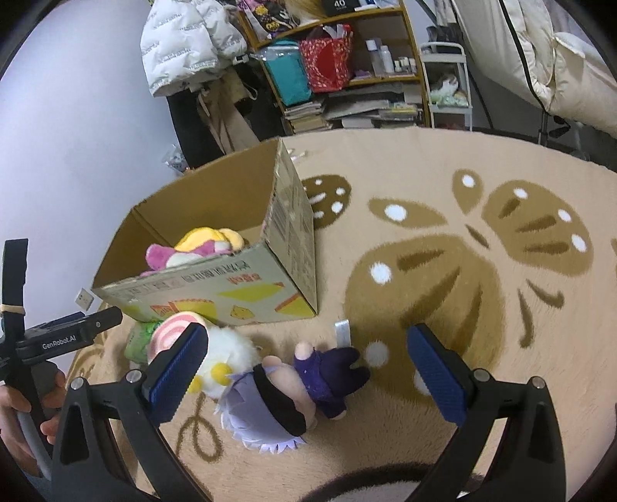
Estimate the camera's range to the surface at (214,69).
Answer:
Around 71.4 cm.
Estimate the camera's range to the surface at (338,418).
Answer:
Around 14.9 cm.
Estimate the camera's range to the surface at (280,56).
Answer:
Around 74.3 cm.
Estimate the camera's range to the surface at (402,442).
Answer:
Around 12.2 cm.
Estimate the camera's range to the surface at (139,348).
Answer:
Around 21.3 cm.
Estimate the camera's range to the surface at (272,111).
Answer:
Around 108.5 cm.
